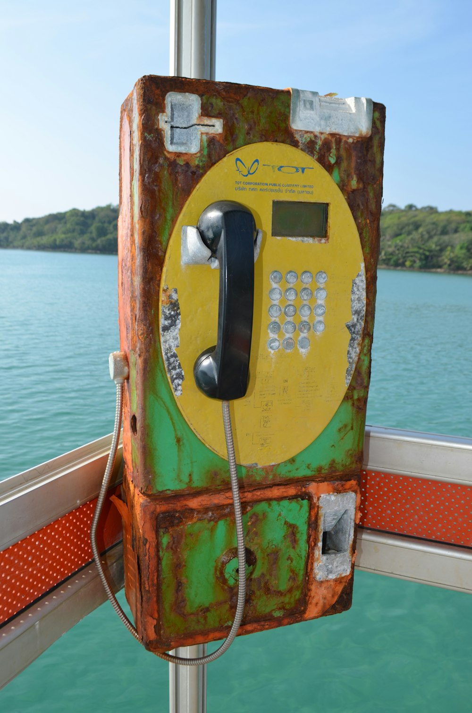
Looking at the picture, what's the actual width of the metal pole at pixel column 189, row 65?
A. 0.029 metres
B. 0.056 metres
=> B
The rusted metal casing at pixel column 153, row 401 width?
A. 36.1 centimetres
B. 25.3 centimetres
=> B
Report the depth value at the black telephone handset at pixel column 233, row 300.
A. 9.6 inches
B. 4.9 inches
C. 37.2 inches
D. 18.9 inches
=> C
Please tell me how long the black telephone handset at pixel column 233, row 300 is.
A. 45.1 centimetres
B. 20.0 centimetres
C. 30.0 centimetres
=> B
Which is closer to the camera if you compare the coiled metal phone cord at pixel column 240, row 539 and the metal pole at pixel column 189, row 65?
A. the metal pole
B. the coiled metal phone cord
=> B
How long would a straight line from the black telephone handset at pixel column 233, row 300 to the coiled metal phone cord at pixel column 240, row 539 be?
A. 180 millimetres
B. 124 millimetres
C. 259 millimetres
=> C
